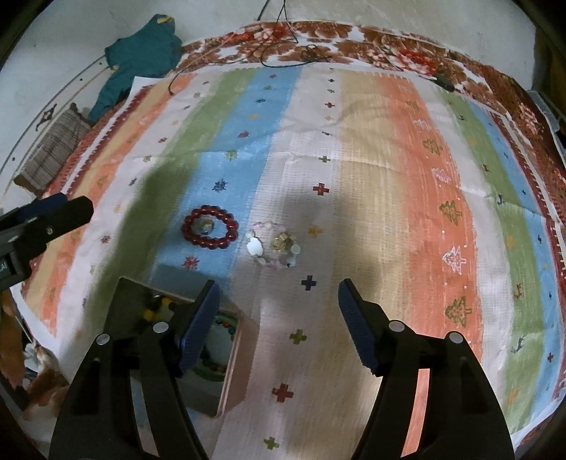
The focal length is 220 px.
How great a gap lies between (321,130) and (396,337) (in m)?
0.327

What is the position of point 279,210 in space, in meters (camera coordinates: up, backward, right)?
(0.026, -0.263, -0.004)

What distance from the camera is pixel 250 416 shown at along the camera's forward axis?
0.150 metres

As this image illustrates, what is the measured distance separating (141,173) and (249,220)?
0.817 ft

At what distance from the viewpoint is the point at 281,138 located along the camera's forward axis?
0.323m

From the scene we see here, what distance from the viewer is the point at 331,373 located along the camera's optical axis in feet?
0.555

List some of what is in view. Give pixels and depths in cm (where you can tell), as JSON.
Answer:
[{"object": "pale bracelet", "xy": [274, 246]}, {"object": "box", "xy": [230, 372], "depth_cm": 13.3}]

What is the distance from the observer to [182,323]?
0.244 ft

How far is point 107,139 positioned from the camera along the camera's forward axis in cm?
44.6

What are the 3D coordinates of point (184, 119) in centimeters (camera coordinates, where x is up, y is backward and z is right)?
(24.8, -39.9, -21.7)

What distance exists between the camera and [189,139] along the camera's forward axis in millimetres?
360

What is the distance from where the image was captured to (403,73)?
1.421 ft

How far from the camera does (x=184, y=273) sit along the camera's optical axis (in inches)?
9.46

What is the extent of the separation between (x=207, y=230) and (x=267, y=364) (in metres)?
0.172

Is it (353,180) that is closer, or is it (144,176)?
(353,180)

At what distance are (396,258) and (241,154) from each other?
261mm

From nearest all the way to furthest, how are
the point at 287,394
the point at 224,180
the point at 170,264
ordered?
the point at 287,394
the point at 170,264
the point at 224,180

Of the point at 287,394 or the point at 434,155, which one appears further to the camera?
the point at 434,155
